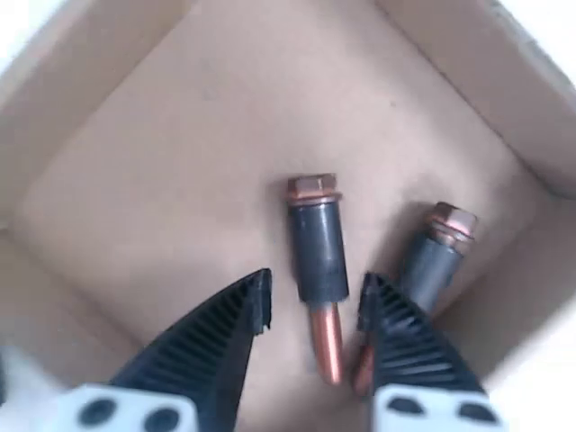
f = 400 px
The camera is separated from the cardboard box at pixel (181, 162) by 0.146 meters.
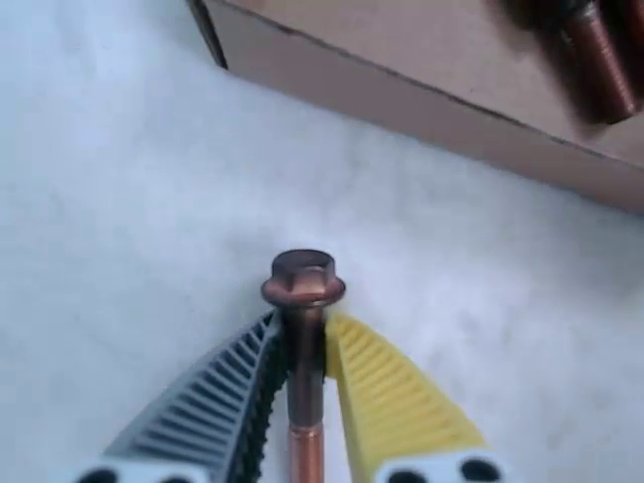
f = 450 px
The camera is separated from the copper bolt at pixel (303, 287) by 0.110 meters.
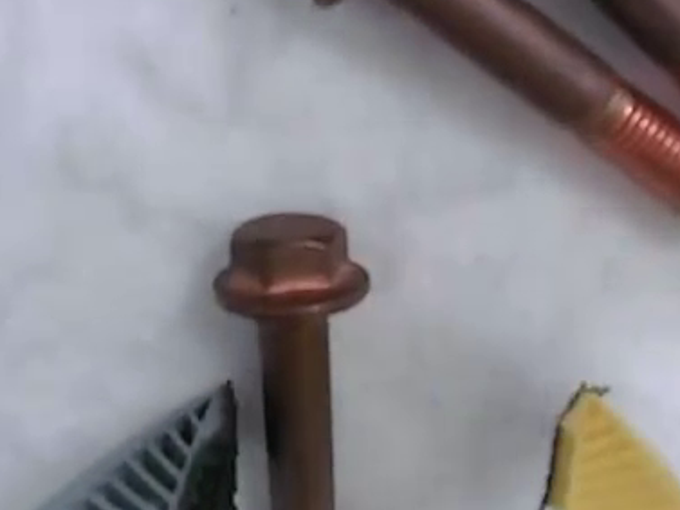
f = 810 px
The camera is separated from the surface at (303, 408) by 0.111 meters.
